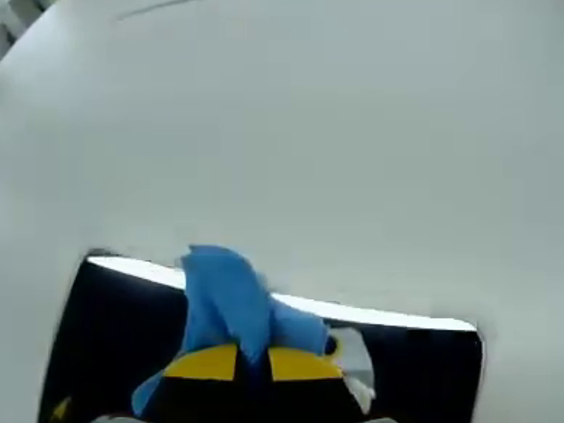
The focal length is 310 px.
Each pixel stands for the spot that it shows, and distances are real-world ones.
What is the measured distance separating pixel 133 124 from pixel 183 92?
0.047 metres

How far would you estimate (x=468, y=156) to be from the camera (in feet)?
0.523

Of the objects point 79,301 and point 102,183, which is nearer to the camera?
point 79,301

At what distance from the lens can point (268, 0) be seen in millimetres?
264

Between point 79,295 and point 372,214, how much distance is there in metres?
0.175

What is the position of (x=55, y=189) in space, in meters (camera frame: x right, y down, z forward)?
(-0.179, -0.018, 0.196)

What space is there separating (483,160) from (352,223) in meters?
0.096

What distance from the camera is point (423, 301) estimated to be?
13.1 centimetres

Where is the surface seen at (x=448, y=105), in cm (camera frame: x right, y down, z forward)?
(11.5, -7.0, 17.7)

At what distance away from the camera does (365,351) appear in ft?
0.392

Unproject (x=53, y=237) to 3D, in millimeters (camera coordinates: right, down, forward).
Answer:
(-164, 20, 176)

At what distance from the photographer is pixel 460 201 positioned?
5.86 inches

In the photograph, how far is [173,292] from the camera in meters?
0.145

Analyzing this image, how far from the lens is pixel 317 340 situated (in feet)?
0.370

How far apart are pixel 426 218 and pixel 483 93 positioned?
119mm

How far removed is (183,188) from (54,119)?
0.200m

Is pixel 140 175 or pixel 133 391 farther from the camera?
pixel 140 175

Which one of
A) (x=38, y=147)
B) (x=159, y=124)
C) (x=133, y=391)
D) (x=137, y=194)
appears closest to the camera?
(x=133, y=391)

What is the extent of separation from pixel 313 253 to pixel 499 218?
109 mm

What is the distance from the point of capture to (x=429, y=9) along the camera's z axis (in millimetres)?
230

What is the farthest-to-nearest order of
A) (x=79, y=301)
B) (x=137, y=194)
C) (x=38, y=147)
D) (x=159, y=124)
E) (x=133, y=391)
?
(x=38, y=147), (x=159, y=124), (x=137, y=194), (x=79, y=301), (x=133, y=391)

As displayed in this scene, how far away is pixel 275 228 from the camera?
15.7cm
